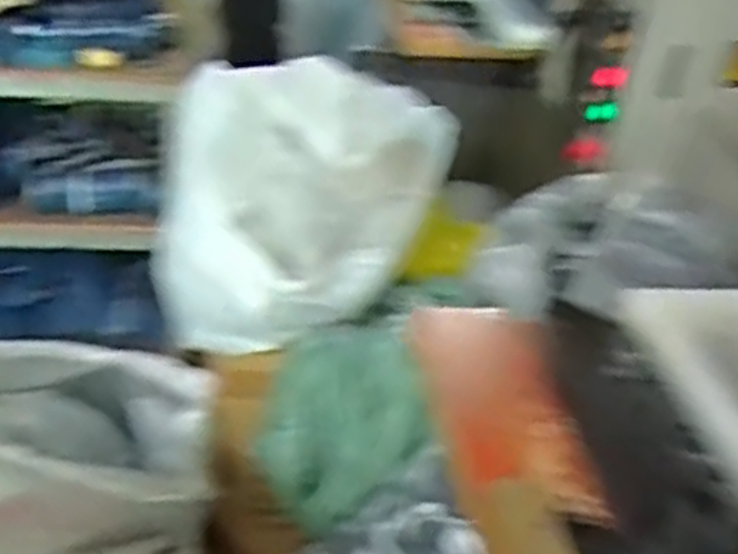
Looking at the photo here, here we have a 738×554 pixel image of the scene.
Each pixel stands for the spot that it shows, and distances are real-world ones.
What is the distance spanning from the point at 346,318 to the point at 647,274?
588mm

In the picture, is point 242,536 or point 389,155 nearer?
point 389,155

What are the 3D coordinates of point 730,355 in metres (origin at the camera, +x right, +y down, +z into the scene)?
(0.343, 0.075, 0.889)

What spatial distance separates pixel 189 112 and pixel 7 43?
288 mm

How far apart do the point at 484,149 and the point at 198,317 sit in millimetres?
654

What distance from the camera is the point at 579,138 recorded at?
1651mm

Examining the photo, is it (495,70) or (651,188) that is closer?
(651,188)

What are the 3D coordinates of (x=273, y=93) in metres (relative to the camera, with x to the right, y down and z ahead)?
(-0.147, -0.282, 1.442)

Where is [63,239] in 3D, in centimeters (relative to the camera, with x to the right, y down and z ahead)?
(-55.0, -6.7, 167.3)

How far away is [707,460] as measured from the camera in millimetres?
828

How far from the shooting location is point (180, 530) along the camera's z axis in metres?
1.627

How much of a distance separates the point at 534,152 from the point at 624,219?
1.999ft

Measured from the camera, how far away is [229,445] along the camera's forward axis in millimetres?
1754

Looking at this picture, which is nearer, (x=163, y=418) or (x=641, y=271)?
(x=641, y=271)

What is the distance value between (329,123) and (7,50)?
488 millimetres

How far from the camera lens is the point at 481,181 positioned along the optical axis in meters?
1.899

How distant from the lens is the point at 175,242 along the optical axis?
169.3cm

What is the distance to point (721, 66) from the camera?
1475 mm

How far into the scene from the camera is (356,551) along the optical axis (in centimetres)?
150.0

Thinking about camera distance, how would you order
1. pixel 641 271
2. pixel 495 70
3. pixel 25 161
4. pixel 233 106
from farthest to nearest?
pixel 495 70
pixel 25 161
pixel 233 106
pixel 641 271

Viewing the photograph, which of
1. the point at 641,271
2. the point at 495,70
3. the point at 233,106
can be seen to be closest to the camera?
the point at 641,271

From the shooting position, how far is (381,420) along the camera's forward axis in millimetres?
1686

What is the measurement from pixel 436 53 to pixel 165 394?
84.1 centimetres
